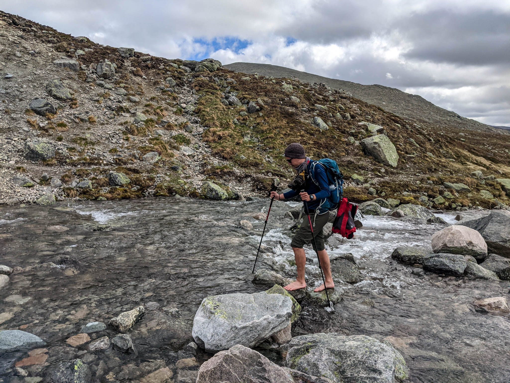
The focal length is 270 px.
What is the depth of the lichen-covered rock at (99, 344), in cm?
464.1
